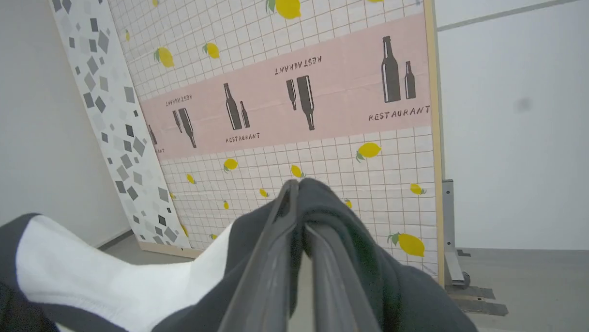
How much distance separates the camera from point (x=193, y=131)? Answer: 106.7 cm
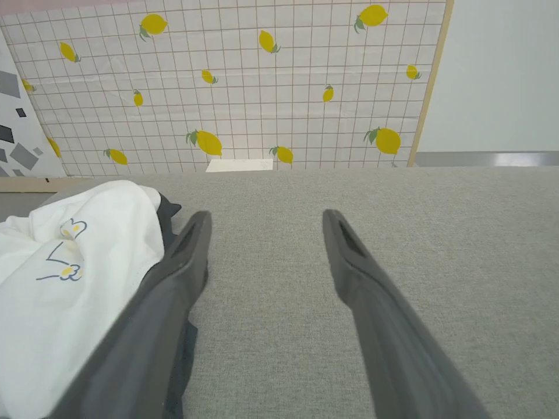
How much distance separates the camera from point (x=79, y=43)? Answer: 74.4 cm
